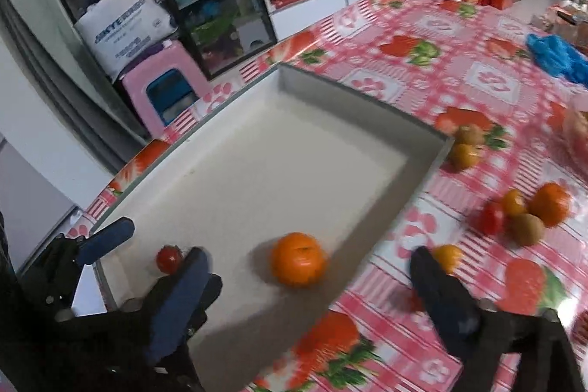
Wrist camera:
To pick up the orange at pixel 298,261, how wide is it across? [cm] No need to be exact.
4cm
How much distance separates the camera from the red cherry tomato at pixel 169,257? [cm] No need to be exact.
19cm
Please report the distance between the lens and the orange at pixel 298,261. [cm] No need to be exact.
16cm
